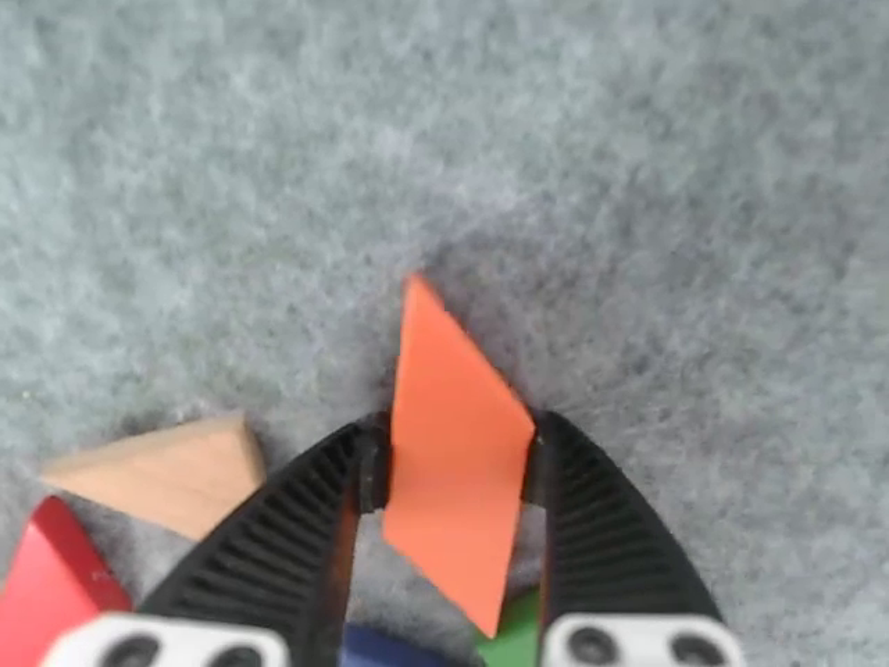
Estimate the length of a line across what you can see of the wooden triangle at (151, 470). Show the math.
True size: about 1.8 cm
Edges: (143, 434), (166, 529)
Size in pixels = sqrt((166 - 143)^2 + (529 - 434)^2) = 98 px
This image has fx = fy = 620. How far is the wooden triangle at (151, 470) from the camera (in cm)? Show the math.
Distance from the camera = focal length * true size / size in pixels = 620 * 1.8 / 98 = 11.4 cm
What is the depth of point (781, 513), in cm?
12.6
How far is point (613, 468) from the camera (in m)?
0.10
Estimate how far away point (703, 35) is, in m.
0.09
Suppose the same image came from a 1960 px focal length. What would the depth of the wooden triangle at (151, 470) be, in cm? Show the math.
Distance from the camera = focal length * true size / size in pixels = 1960 * 1.8 / 98 = 36.0 cm
